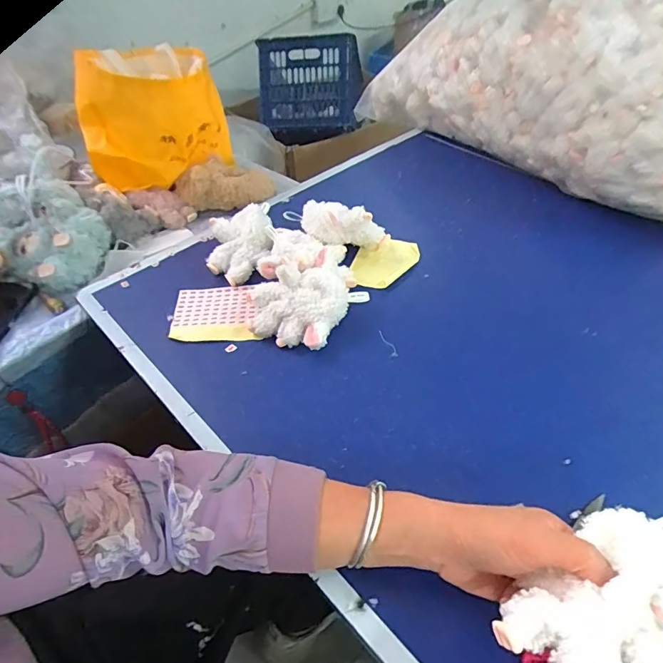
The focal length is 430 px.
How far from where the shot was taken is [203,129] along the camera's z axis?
72.8 centimetres

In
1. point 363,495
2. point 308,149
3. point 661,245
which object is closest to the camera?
point 363,495

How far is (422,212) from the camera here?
736mm

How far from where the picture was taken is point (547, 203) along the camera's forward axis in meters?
0.758

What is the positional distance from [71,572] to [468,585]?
0.915 feet

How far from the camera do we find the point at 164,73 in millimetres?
738

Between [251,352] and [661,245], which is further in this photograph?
[661,245]

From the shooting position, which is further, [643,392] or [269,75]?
[269,75]

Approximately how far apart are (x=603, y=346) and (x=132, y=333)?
0.588 meters

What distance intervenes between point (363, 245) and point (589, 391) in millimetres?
353

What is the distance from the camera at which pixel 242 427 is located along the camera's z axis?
461mm

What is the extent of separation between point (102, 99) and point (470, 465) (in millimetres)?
695

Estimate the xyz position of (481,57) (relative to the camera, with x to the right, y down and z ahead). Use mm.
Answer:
(261, -477, 757)

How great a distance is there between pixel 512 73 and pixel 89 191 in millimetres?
722

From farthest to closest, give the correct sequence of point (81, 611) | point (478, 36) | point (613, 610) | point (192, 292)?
point (478, 36)
point (192, 292)
point (81, 611)
point (613, 610)

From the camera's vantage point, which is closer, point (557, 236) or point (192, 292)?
point (192, 292)

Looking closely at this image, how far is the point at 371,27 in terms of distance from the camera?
1922 mm

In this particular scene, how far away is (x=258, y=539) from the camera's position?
1.095 feet

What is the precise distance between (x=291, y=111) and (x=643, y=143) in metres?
1.141

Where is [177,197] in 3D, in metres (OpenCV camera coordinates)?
(-0.260, -0.226, 0.736)

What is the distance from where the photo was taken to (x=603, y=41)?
0.625m

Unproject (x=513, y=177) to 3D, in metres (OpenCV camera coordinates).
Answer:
(0.332, -0.280, 0.792)

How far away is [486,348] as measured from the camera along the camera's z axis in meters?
0.533
